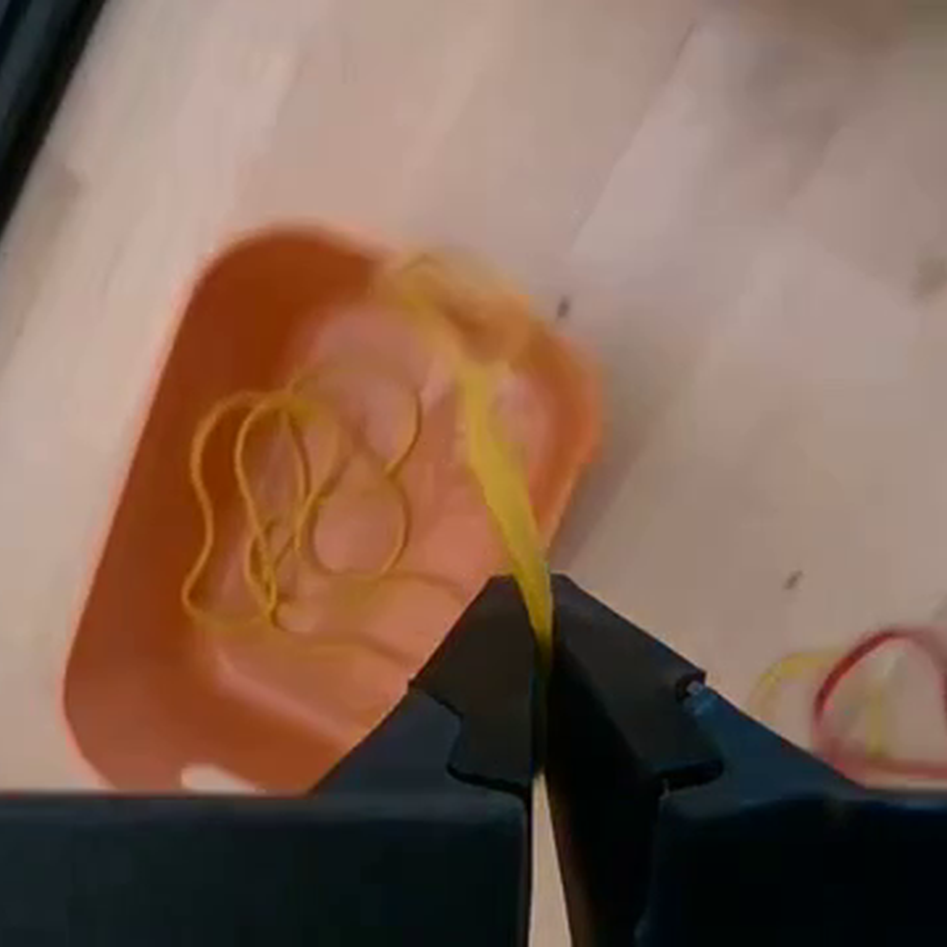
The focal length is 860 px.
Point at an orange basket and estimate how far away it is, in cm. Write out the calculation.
Pixel: (190, 695)
Edges: (232, 773), (385, 314)
Apparent span = √((385 − 232)² + (773 − 314)²) = 484 px
True span ≈ 13.9 cm
Distance = focal length × true span / apparent span = 860 × 13.9 / 484 = 24.7 cm
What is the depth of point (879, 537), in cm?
23.7
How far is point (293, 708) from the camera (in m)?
0.270
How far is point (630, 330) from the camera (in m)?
0.242
